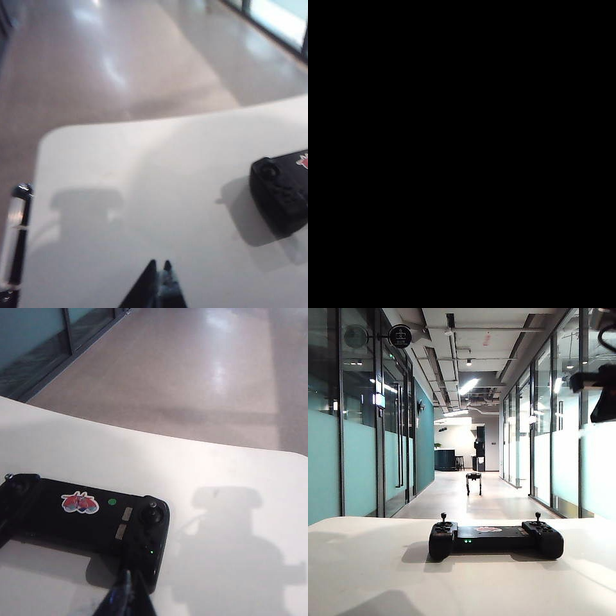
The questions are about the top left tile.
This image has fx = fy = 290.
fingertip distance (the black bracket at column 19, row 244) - 39 cm
